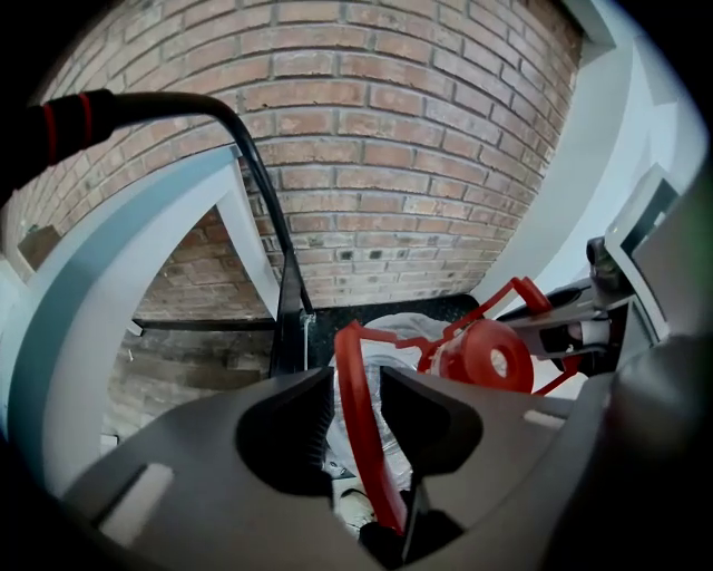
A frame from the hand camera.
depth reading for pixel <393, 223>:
16.7 inches
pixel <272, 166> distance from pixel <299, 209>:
4.3 inches
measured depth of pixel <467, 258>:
22.5 inches
